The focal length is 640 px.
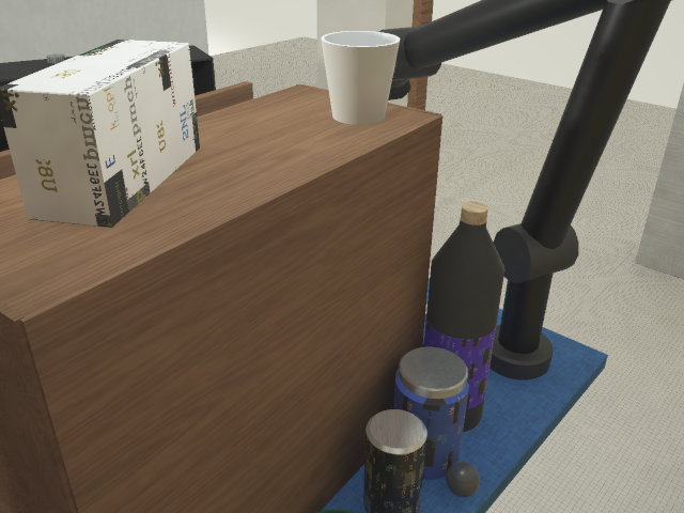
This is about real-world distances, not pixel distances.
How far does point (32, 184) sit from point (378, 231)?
327 mm

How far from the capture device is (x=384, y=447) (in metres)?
0.671

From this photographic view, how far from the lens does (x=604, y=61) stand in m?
0.686

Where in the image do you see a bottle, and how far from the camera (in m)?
(466, 301), 0.751 m

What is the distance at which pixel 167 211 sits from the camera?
48.0 centimetres

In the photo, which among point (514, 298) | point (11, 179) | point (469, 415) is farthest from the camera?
point (514, 298)

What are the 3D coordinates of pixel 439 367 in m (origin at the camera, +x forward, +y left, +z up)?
(0.746, -0.114, -0.129)

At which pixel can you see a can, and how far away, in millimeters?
(393,462), 673 millimeters

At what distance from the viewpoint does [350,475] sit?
781 millimetres

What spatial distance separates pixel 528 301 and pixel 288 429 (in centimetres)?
43.1

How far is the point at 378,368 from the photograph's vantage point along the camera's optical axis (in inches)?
29.69

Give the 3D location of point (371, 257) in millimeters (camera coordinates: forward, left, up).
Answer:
(657, -30, -1)

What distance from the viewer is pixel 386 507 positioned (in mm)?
709

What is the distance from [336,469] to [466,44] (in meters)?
0.576

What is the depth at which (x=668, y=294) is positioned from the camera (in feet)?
8.004

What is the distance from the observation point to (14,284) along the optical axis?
15.33 inches

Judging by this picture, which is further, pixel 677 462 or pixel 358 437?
pixel 677 462

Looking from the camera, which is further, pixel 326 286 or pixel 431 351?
pixel 431 351

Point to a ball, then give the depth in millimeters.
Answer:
[463, 479], 743 millimeters

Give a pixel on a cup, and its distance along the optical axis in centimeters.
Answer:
(359,74), 62.7 centimeters

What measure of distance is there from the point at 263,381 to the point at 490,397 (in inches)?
17.98
